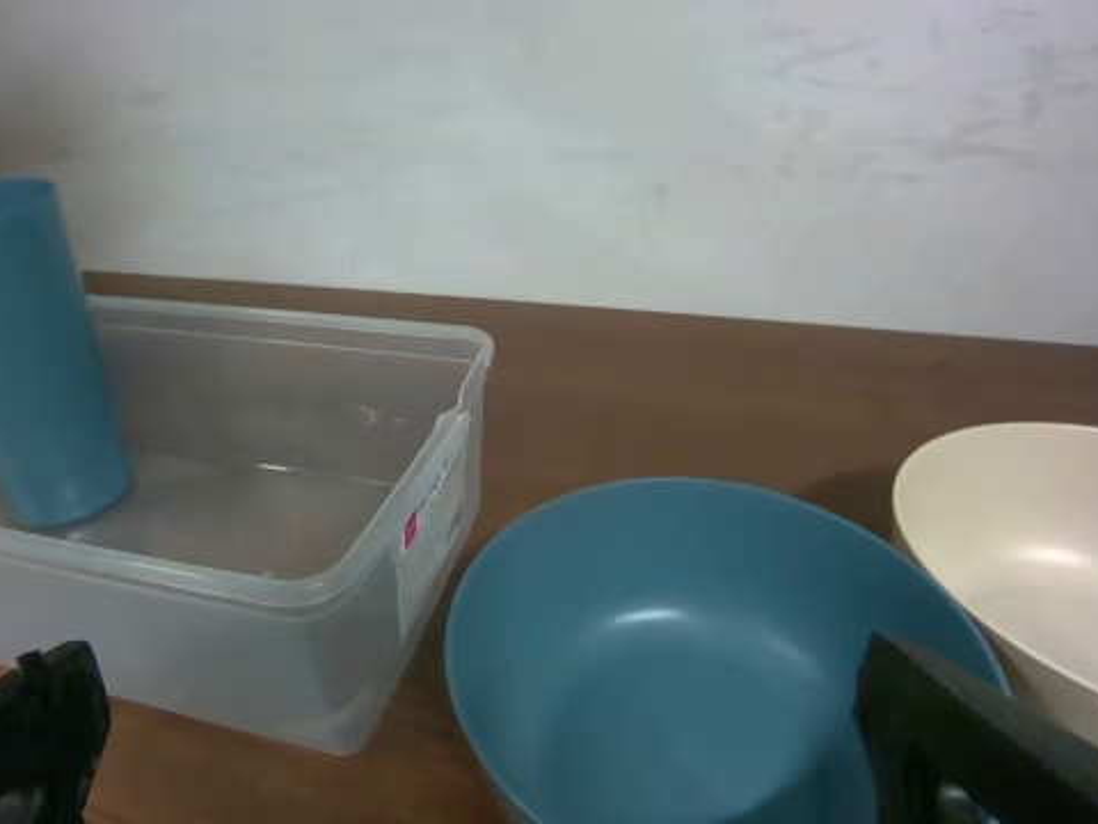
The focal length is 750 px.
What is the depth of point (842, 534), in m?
0.28
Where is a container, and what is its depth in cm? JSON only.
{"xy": [248, 587], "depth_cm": 22.5}
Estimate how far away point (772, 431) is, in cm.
45.5
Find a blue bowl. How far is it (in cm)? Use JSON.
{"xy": [669, 609], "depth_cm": 31.2}
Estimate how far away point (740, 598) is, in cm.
30.6
